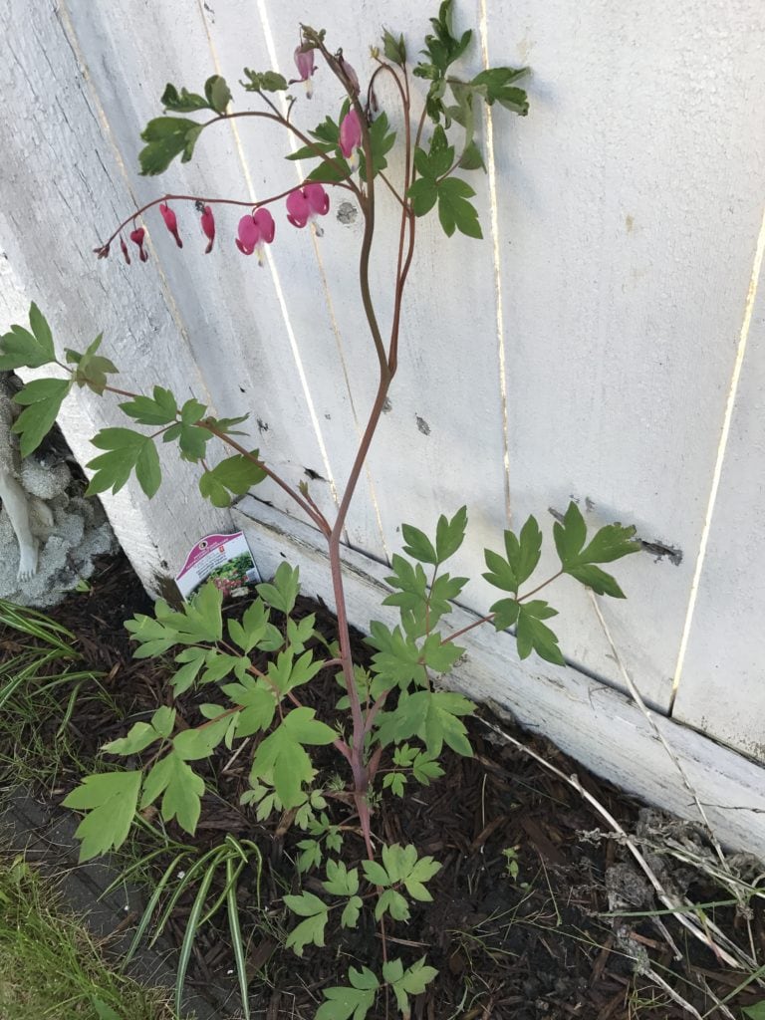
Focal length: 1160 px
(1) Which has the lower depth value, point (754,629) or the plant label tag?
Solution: point (754,629)
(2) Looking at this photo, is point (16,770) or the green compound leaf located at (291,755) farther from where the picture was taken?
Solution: point (16,770)
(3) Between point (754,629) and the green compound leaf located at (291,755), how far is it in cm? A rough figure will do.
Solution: 38 centimeters
